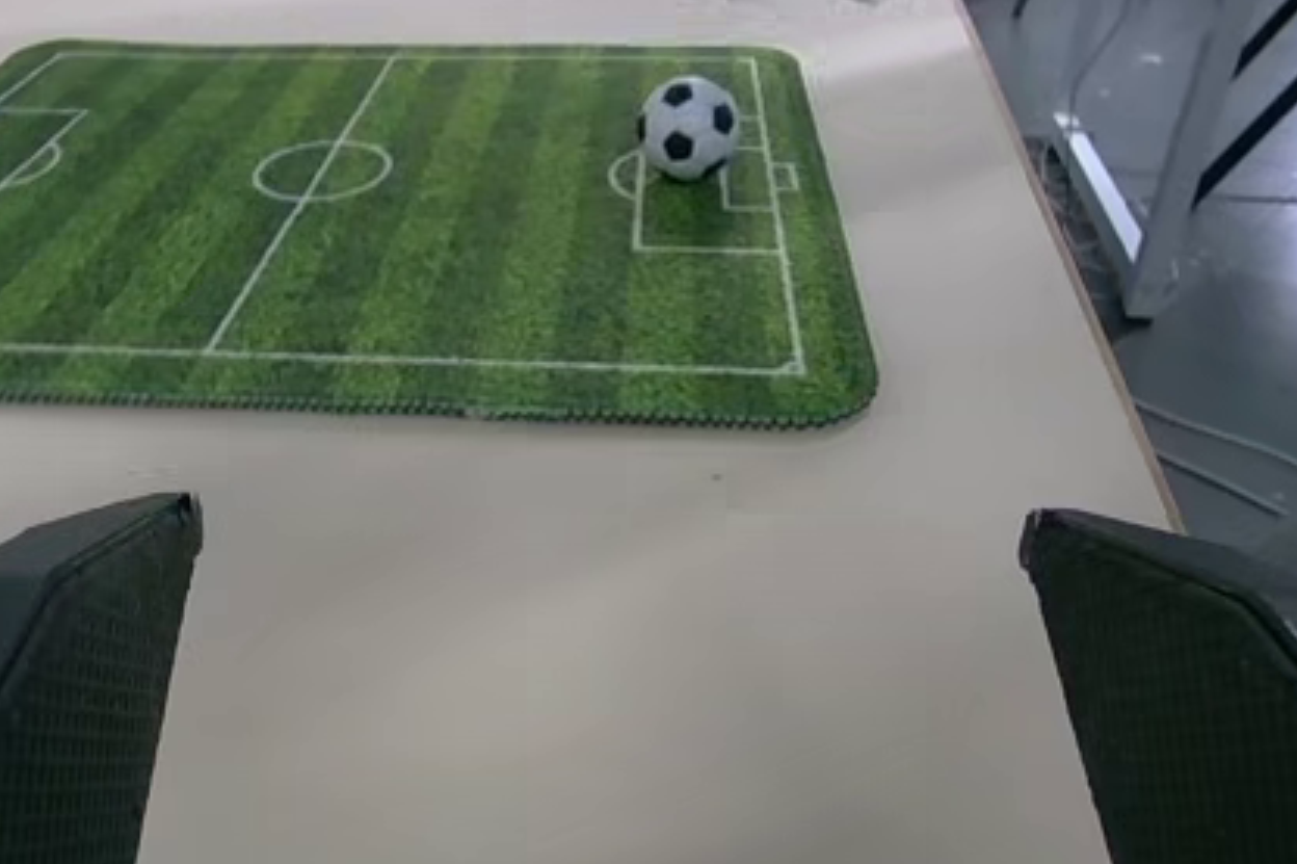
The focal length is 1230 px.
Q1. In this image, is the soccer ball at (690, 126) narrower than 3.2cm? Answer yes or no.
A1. Yes.

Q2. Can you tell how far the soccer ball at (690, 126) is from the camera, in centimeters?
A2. 26cm.

